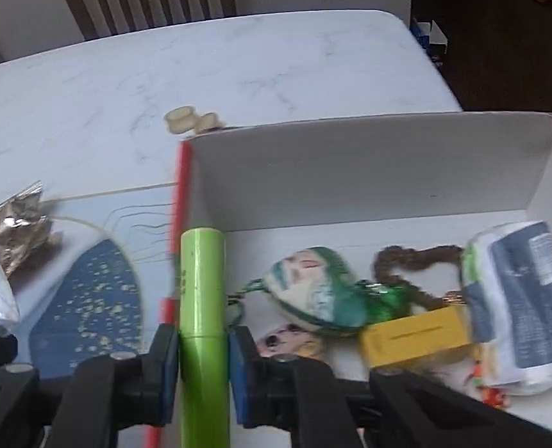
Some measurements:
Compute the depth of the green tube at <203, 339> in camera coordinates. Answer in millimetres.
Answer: ~135 millimetres
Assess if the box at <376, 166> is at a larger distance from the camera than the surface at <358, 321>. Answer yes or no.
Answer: yes
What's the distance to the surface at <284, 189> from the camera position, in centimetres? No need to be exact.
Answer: ~36 centimetres
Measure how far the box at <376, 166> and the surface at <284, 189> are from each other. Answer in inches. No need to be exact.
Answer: ~3 inches
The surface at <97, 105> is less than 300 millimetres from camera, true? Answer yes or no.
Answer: no
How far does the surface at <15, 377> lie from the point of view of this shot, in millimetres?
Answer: ~77 millimetres
